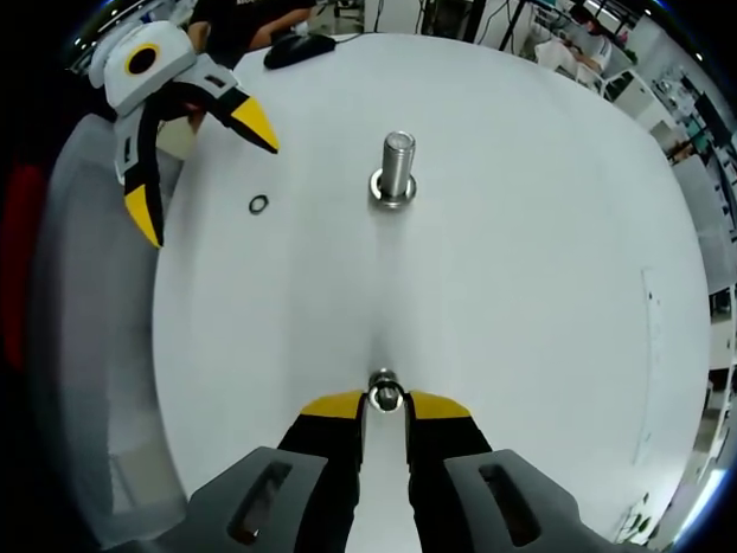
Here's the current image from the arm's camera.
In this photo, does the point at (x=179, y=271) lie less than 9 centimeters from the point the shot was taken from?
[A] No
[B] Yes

[A]

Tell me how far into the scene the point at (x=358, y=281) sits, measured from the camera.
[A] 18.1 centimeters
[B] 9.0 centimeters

[A]

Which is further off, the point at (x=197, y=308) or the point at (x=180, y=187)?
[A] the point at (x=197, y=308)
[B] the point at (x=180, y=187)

[B]

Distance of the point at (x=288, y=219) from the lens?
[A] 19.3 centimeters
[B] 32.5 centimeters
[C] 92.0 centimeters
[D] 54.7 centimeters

[A]

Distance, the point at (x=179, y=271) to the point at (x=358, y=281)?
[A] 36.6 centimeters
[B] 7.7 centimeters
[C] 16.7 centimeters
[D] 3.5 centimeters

[C]

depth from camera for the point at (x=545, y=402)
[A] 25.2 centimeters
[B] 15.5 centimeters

[B]

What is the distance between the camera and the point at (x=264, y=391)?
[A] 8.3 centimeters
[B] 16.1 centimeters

[B]

